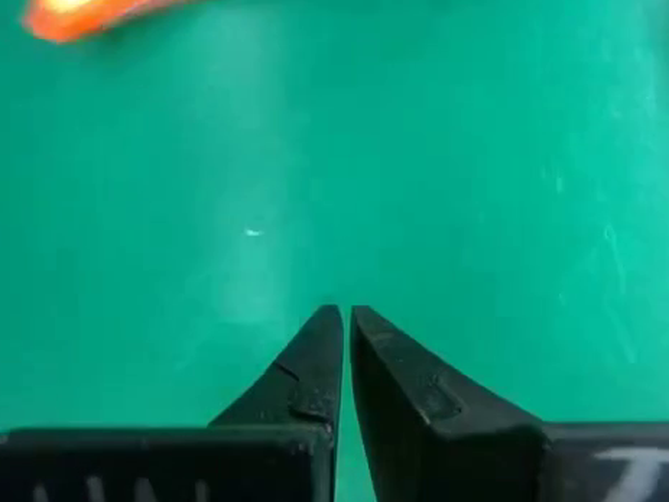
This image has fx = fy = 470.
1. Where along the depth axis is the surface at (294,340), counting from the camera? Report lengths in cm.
around 9 centimeters
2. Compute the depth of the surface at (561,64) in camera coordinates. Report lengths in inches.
around 8 inches
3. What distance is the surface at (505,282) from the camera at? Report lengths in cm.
around 20 centimeters
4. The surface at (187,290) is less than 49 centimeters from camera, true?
yes
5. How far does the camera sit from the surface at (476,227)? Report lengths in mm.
around 203 millimeters
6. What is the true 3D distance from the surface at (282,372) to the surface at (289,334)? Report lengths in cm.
around 13 centimeters
